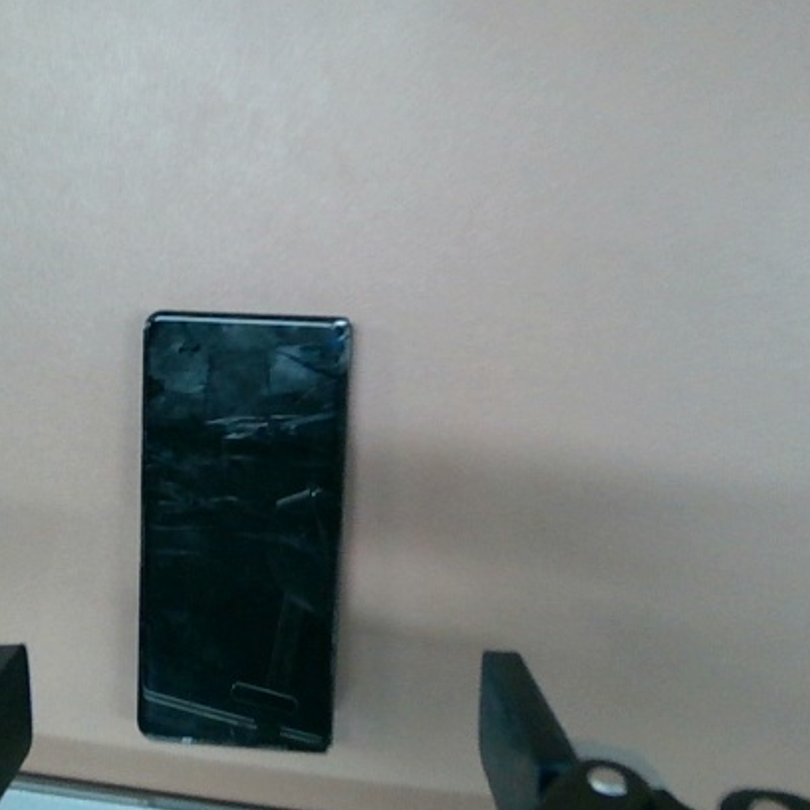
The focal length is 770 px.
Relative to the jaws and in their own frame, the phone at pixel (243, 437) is 0.012 m to the left, 0.032 m up and 0.101 m forward.
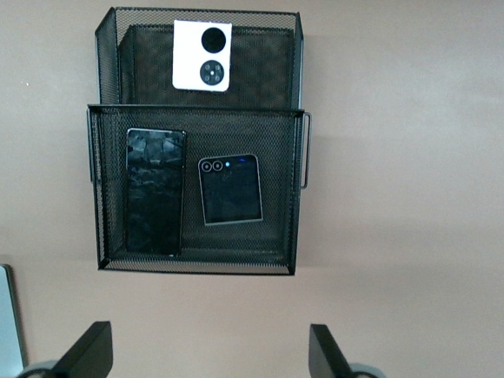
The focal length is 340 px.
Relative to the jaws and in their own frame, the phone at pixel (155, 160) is 0.083 m to the left, 0.091 m up and 0.255 m forward.
